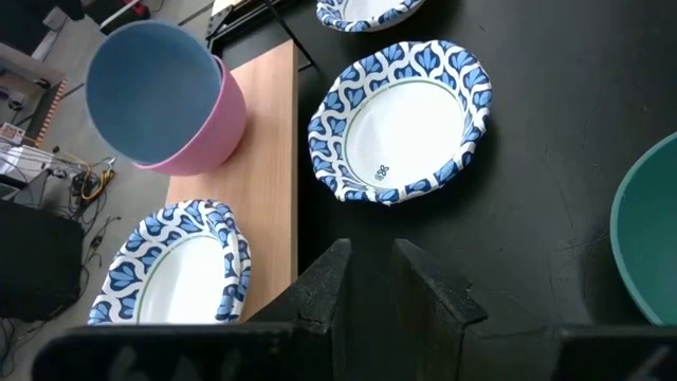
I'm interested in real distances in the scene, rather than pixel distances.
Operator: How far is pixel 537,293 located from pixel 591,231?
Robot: 2.4 inches
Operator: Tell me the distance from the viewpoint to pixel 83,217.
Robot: 94.0 inches
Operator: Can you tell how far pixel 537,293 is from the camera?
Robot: 9.8 inches
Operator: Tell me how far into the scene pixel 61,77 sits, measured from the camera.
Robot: 150.4 inches
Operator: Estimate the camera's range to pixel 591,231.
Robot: 9.8 inches
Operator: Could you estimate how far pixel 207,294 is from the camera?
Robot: 13.2 inches
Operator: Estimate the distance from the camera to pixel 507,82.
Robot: 13.0 inches
